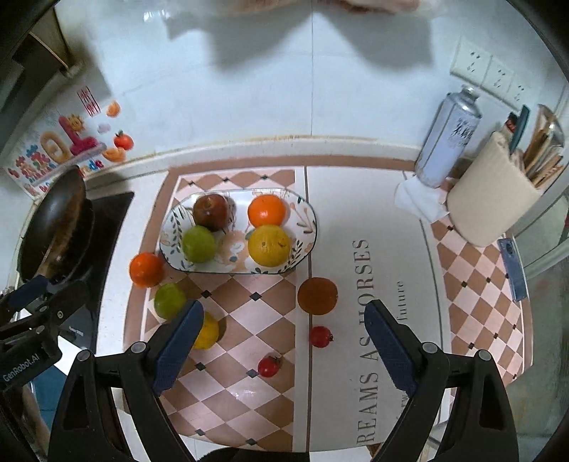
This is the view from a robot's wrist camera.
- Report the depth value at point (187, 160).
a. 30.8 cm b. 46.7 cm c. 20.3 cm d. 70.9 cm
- b
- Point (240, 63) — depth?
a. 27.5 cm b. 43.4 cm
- a
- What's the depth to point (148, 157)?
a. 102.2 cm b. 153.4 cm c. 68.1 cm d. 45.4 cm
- d
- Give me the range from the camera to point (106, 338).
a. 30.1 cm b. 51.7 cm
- a
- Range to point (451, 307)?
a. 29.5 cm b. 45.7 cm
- a
